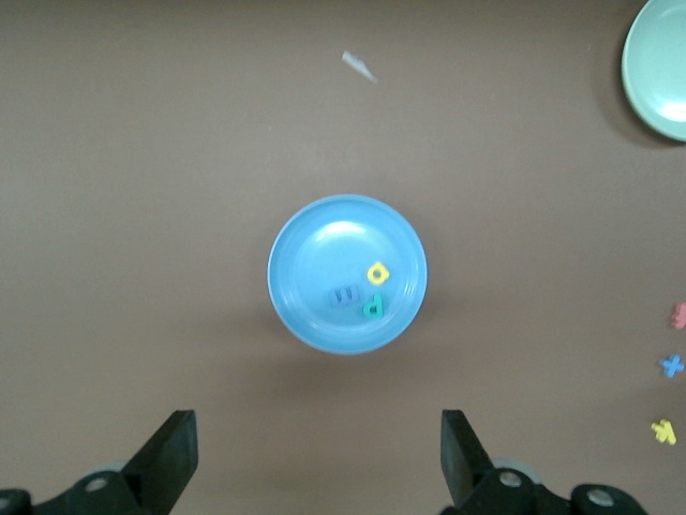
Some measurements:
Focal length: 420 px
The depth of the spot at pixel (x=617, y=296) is 21.8 in.
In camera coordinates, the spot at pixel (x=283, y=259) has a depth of 20.4 in.
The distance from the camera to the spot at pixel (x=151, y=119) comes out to 20.3 in.
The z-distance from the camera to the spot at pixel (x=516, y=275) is 21.5 in.
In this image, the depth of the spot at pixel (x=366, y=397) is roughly 21.8 in.
